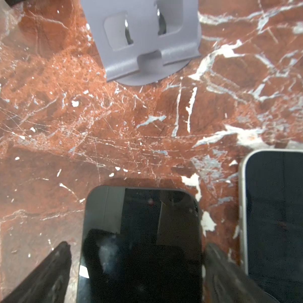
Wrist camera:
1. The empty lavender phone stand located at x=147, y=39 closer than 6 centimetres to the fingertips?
nope
